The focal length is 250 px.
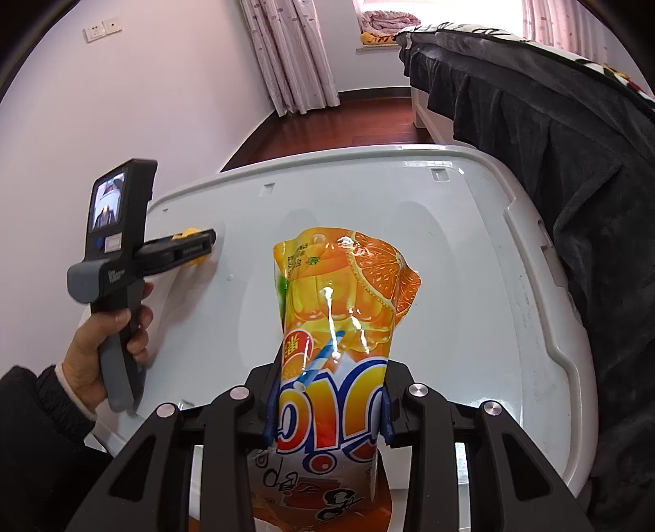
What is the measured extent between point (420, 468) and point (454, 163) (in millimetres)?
345

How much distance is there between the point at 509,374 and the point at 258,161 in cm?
142.7

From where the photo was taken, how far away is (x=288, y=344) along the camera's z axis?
0.285 feet

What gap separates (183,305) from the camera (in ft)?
0.789

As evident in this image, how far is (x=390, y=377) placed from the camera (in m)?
0.087

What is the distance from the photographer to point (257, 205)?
0.311 m

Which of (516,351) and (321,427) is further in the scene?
(516,351)

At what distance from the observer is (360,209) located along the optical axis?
0.861ft

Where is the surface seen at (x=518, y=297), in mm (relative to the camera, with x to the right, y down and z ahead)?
(156, 12, 165)

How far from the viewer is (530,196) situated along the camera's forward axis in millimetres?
214

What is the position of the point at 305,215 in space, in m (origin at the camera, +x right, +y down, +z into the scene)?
(-0.028, -0.076, 0.275)

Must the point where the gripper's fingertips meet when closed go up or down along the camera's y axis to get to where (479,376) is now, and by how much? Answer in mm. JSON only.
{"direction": "down", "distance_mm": 28}

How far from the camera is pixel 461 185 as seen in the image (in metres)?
0.254

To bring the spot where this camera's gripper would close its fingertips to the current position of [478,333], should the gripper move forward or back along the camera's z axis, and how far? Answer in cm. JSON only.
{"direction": "forward", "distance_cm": 3.1}

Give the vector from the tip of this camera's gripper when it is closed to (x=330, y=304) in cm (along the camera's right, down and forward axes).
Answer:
(-0.1, -2.9, -4.2)

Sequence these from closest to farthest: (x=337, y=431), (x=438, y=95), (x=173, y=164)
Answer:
(x=337, y=431) → (x=438, y=95) → (x=173, y=164)

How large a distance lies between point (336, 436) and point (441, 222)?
0.726 feet

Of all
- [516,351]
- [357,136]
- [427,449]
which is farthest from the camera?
[357,136]

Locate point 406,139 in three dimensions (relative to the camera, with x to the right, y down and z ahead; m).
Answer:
(0.380, -0.717, 1.063)

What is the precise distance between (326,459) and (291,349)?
41 mm

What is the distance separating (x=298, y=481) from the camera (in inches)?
2.57

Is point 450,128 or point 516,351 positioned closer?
point 516,351

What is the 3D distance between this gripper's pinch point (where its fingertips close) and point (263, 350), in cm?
8.6

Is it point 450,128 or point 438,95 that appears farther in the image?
point 450,128

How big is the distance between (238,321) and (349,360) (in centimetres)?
16.2

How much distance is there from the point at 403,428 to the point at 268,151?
4.991 ft

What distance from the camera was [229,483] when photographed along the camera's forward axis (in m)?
0.040
